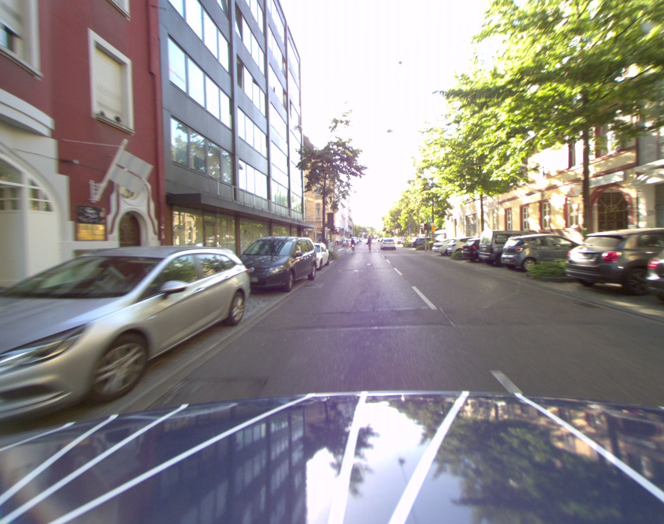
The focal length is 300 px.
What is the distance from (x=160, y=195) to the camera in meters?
11.2

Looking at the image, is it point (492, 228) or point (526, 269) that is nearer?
point (526, 269)

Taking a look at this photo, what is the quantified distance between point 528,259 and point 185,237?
13.9 metres

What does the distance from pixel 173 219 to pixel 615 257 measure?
14.1m

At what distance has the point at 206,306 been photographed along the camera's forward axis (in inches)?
198

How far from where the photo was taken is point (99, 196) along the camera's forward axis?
880 centimetres

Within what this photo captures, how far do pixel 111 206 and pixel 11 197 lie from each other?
2045 millimetres

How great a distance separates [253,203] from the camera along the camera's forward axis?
16891 mm

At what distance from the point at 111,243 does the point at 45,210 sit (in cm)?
186

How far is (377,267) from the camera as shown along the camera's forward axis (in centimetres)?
1738

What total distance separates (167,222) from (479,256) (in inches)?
566

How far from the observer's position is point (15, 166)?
6.98m

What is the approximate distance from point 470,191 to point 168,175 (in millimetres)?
14399

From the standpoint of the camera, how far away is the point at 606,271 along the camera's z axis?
650 cm

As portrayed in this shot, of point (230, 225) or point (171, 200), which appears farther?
point (230, 225)

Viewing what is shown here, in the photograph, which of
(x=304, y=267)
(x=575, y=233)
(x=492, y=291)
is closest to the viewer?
(x=492, y=291)

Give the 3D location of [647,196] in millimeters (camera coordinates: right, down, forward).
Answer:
(13874, -2833, 11472)

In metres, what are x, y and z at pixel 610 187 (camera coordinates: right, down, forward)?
(14.14, -3.73, 13.39)

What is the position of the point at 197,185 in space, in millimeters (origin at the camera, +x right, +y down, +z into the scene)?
(-5805, -3437, 13737)

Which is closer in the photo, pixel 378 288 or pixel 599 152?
pixel 378 288

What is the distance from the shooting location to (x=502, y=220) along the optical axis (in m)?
25.9

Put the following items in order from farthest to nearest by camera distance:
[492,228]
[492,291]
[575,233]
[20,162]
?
1. [492,228]
2. [575,233]
3. [492,291]
4. [20,162]

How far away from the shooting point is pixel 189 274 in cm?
484
